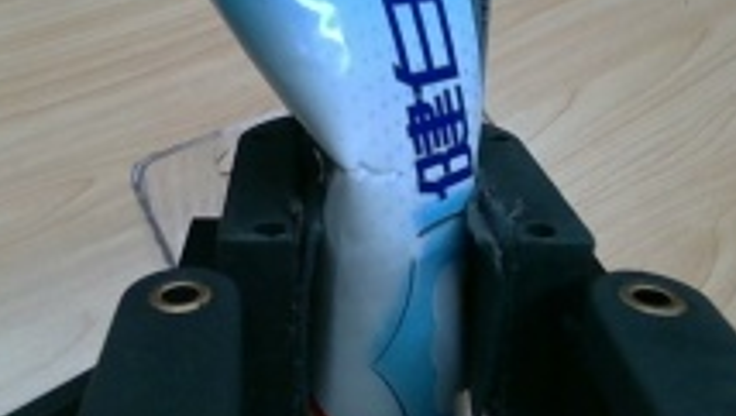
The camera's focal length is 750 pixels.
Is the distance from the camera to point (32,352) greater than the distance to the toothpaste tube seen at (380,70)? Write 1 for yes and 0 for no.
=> 1
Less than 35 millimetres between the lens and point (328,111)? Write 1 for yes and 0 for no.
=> 0
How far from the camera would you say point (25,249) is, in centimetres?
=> 30.6 centimetres
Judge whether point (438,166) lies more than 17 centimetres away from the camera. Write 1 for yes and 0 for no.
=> 0
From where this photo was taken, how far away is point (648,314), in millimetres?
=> 73 millimetres
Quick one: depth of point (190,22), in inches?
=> 15.3 inches
